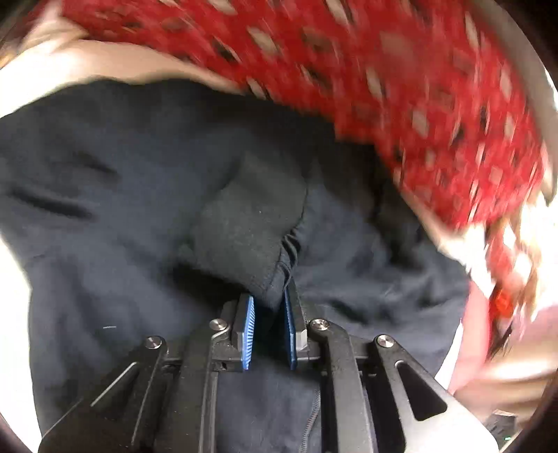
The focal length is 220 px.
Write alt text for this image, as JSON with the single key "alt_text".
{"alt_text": "A black gripper with blue-edged fingertips over a crumpled dark navy garment, with red patterned fabric behind it."}

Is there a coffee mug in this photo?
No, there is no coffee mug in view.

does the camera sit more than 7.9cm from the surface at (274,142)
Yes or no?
yes

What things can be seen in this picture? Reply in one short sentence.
A dark navy garment, red patterned fabric, a pale surface, and a black gripper with blue on its fingertips.

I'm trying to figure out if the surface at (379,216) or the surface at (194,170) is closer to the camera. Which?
the surface at (194,170)

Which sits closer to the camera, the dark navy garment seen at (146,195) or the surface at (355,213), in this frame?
It's the dark navy garment seen at (146,195).

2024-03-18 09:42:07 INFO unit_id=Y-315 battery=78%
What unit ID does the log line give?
Y-315

